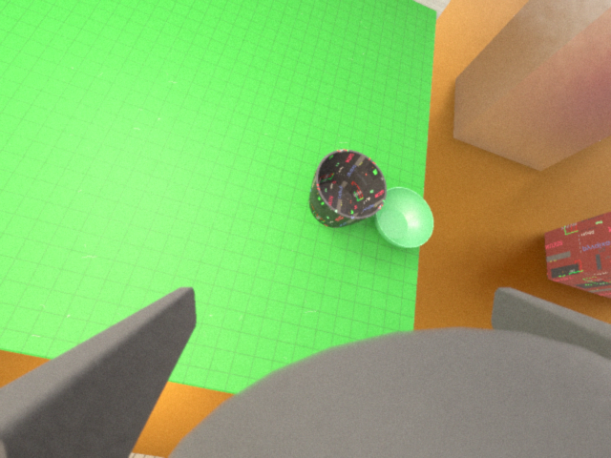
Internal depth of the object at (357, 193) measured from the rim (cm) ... 7
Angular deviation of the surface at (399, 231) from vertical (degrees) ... 89
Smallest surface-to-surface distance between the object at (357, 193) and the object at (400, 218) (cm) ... 1
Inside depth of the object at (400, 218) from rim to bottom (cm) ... 3
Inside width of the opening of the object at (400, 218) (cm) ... 9
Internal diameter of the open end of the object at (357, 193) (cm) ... 9
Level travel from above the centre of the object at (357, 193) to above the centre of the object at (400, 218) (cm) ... 10
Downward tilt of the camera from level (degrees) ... 66
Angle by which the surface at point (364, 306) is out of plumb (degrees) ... 90
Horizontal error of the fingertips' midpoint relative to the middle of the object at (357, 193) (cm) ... 21
